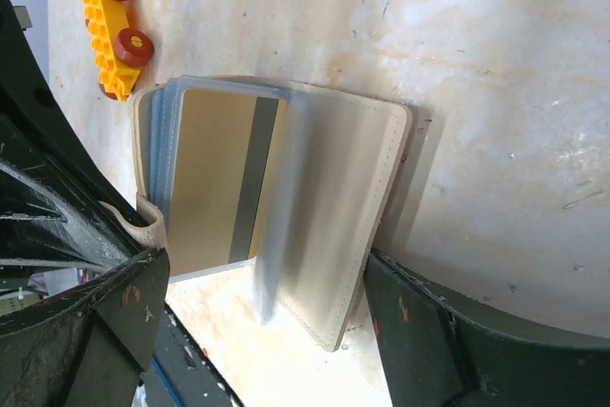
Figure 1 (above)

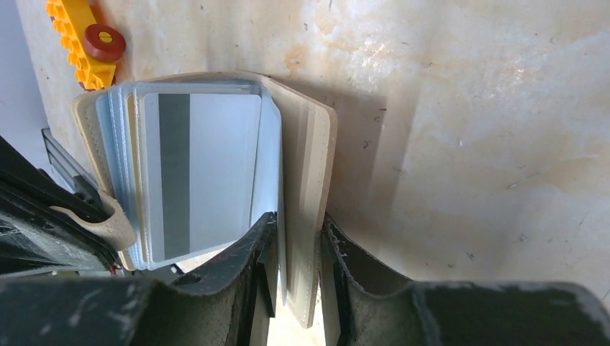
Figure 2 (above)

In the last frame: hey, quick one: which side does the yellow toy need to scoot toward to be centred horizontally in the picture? right
